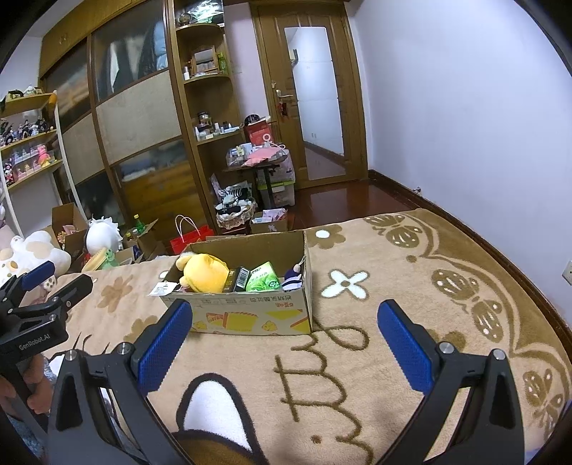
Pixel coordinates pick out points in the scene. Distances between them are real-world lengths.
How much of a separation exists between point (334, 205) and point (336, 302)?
1494 mm

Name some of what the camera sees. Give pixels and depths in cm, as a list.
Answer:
- green tissue pack (264, 277): 33.3 cm
- cardboard box (246, 316): 31.1 cm
- yellow plush toy (205, 272): 34.4 cm

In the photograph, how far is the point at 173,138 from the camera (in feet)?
3.912

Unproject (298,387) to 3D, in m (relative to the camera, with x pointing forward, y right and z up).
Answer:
(0.253, 0.018, -0.207)

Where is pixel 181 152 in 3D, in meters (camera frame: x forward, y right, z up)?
(1.325, -0.717, 0.584)

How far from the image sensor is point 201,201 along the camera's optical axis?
4.683ft

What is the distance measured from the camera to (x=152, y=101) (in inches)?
40.40

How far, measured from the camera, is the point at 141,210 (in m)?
1.448

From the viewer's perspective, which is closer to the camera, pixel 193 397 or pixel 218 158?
pixel 193 397

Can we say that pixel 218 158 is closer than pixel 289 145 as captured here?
Yes

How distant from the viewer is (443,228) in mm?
498

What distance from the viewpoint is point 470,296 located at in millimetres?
292

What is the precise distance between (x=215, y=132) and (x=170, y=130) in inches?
13.07

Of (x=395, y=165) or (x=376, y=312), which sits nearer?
(x=376, y=312)

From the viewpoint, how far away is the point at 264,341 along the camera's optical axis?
0.330m

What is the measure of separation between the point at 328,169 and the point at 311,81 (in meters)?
0.900

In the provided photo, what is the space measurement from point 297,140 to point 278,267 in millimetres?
1736

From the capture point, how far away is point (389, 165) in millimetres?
1794
